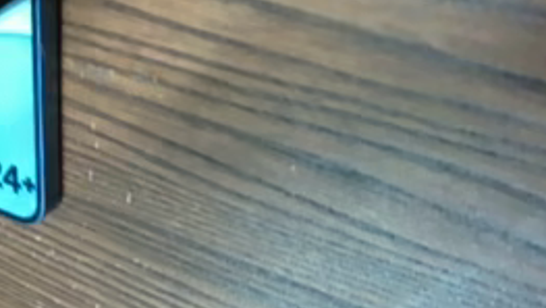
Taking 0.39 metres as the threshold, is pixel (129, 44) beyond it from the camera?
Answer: No
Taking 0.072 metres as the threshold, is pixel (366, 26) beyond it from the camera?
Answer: Yes
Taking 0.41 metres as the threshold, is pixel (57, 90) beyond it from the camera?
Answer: No
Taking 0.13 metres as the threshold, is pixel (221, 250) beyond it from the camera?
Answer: Yes
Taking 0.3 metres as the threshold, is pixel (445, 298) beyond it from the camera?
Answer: No
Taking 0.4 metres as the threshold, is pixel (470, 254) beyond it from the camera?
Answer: No
